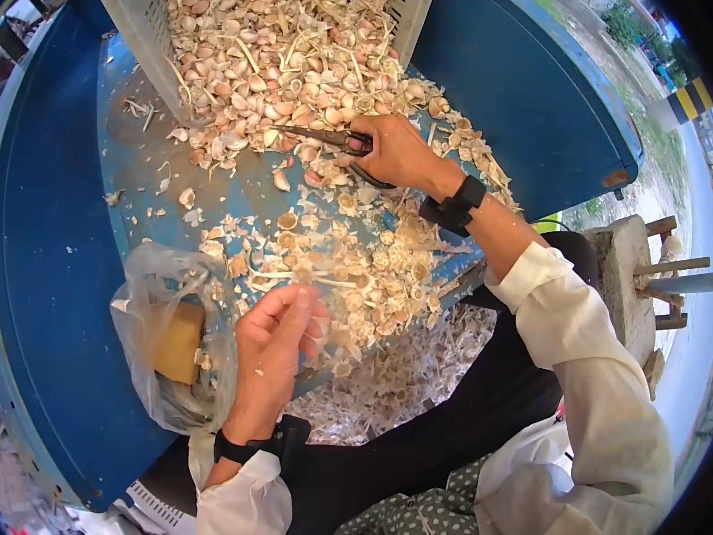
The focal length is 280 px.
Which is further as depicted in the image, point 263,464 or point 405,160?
point 405,160

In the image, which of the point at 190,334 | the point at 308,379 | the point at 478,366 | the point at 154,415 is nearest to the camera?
the point at 154,415

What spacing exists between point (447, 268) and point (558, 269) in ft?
0.545

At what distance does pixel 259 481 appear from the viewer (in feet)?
0.631

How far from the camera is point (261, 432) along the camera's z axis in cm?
20.7

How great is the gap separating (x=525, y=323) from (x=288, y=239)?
29.7cm

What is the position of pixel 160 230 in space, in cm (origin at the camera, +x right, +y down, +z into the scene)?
(-27.8, -5.4, 31.7)

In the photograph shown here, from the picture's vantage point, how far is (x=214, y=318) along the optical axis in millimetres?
309

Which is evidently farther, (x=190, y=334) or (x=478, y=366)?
(x=478, y=366)

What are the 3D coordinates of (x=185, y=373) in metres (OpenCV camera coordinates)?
(-0.202, 0.129, 0.265)

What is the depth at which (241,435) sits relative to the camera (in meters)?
0.193

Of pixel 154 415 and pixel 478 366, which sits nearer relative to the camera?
pixel 154 415

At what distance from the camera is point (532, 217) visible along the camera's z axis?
1.210ft

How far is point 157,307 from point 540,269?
0.405m

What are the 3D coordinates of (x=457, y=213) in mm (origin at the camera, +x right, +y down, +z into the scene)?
(108, -57, 274)

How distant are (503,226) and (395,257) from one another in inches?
5.70

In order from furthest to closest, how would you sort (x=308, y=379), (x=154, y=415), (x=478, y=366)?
(x=478, y=366), (x=308, y=379), (x=154, y=415)

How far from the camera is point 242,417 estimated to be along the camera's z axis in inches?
7.68

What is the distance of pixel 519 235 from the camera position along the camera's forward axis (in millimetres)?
244

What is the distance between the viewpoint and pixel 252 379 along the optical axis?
7.96 inches

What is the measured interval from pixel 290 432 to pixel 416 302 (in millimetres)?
216

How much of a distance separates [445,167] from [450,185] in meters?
0.020

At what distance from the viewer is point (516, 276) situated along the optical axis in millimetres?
237
